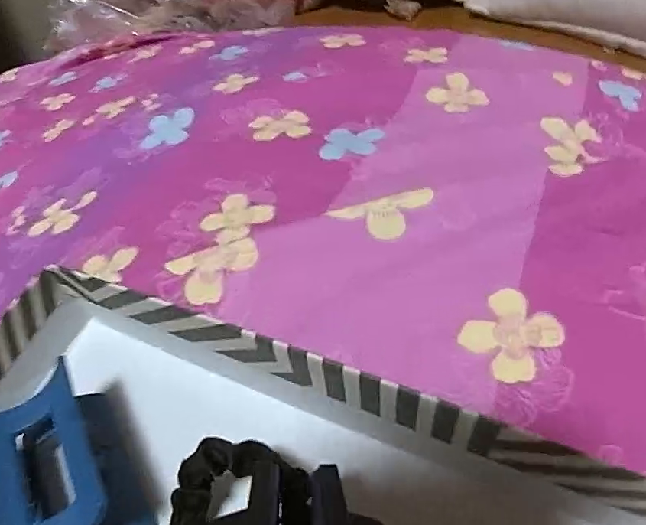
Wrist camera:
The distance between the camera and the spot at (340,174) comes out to 250 millimeters.
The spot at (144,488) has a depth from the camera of 138 millimeters.
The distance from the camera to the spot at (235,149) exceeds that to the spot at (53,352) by 108 millimeters.
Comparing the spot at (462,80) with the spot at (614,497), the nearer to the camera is the spot at (614,497).
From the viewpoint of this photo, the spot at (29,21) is 1143 millimeters away.
